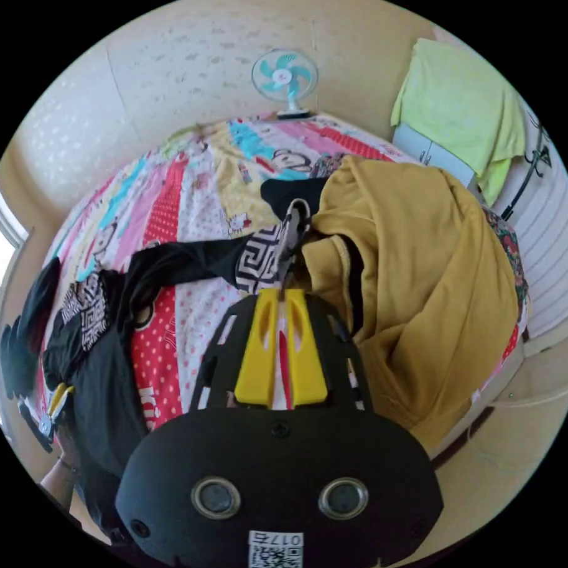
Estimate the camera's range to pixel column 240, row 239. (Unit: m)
Around 0.24 m.

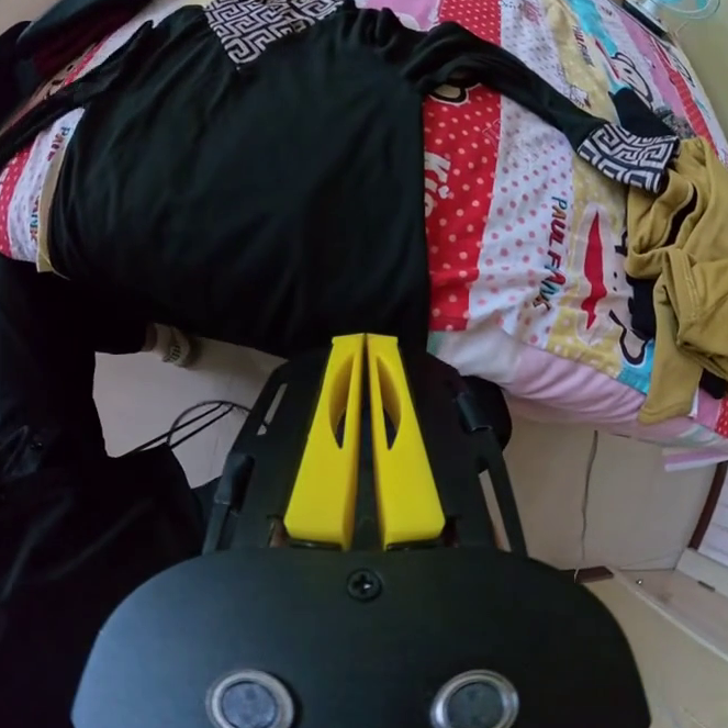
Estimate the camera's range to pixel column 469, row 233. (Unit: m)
Around 0.24 m.

